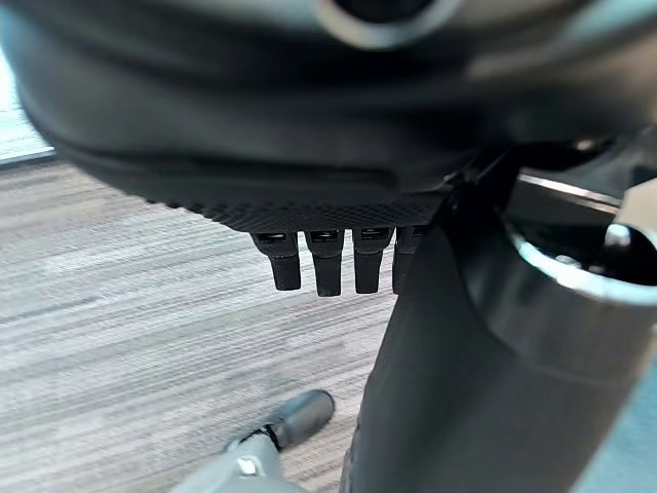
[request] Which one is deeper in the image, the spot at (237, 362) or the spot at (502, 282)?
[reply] spot at (237, 362)
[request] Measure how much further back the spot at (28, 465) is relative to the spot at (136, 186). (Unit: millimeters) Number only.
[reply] 430
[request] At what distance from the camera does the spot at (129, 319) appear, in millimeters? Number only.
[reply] 552
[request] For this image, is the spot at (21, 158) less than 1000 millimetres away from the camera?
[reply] yes
